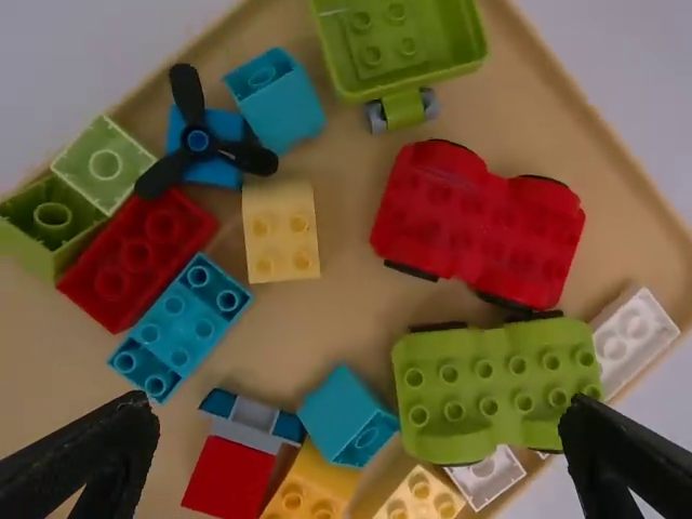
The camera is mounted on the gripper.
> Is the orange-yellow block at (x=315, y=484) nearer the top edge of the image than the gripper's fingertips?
No.
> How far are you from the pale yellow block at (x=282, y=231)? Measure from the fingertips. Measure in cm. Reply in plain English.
10.9 centimeters away.
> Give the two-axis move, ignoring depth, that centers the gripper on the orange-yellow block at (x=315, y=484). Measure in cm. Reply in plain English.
Approximately 1.9 centimeters to the left and 10.3 centimeters down.
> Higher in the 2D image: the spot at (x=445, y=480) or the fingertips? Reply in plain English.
The fingertips are higher in the 2D image.
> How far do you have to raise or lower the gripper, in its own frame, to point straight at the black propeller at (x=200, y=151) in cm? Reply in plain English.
It's 3.7 centimeters up.
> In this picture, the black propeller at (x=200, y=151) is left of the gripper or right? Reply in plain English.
Left.
